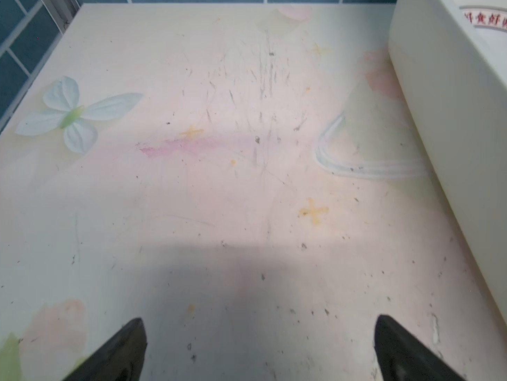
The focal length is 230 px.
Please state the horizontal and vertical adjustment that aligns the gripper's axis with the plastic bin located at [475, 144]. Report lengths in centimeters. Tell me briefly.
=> Shift 14.5cm right and 4.5cm up.
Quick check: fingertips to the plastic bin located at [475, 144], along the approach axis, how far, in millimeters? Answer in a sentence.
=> For the fingertips to be even with the plastic bin located at [475, 144], the arm must advance 87mm.
